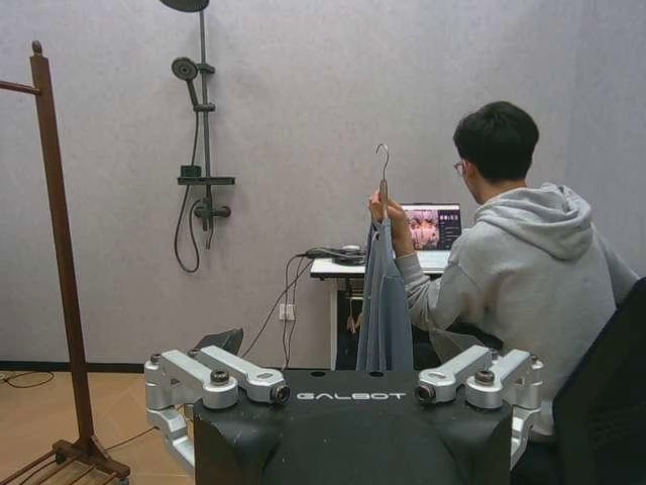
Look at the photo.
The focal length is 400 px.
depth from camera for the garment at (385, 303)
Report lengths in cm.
81.2 centimeters

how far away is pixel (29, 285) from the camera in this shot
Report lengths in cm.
226.3 centimeters

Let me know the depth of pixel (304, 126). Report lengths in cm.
203.0 centimeters

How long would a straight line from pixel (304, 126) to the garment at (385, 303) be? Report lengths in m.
1.435 meters

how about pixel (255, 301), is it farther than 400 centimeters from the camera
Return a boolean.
false

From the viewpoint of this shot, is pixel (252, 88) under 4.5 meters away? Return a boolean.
true

